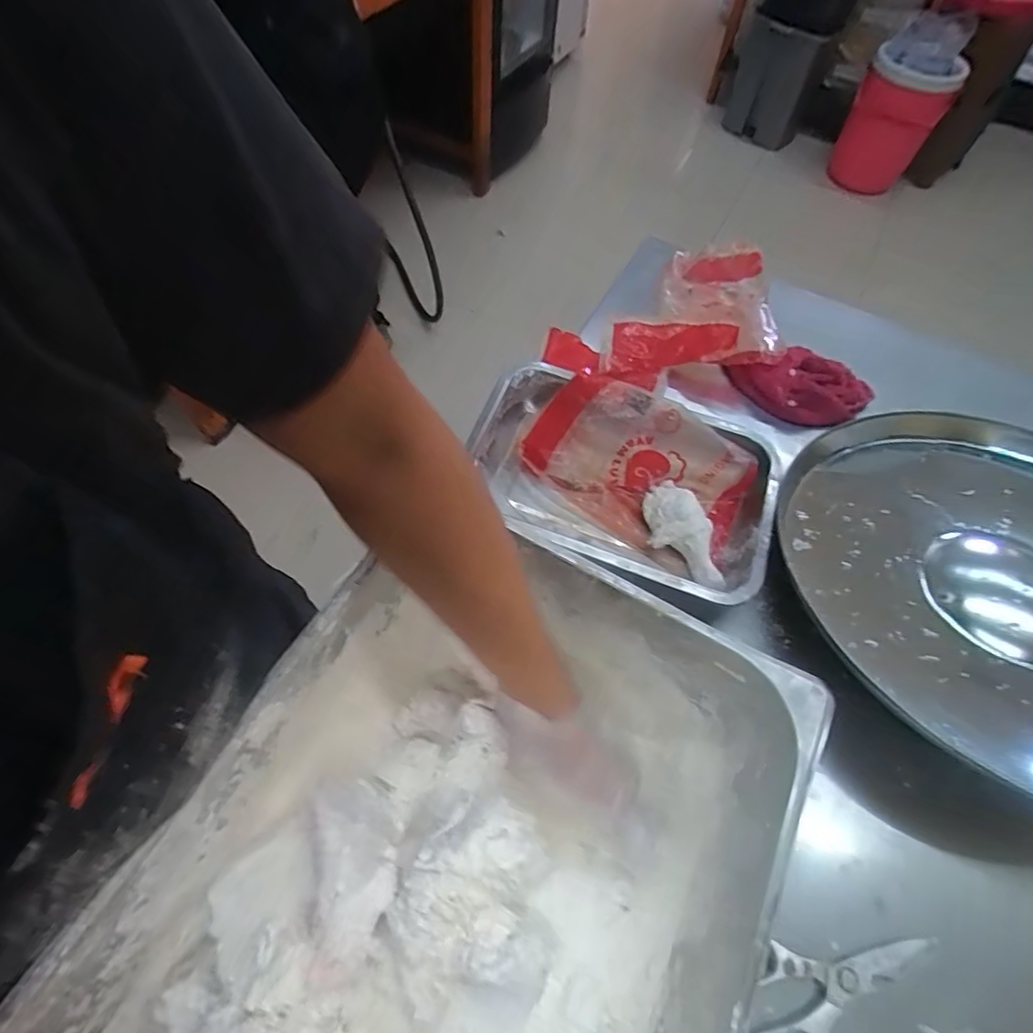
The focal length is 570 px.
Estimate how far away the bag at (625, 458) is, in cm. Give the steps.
Opposite edges: (545, 404), (735, 528)
True size ≈ 23.6 cm
Size in the image = √((735 - 545)² + (528 - 404)²) = 227 px
Distance from the camera = focal length × true size / size in the image = 570 × 23.6 / 227 = 59.3 cm
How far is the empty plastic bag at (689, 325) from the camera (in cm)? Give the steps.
Opposite edges: (542, 350), (765, 296)
True size ≈ 29.0 cm
Size in the image = √((765 - 542)² + (350 - 296)²) = 229 px
Distance from the camera = focal length × true size / size in the image = 570 × 29.0 / 229 = 72.2 cm
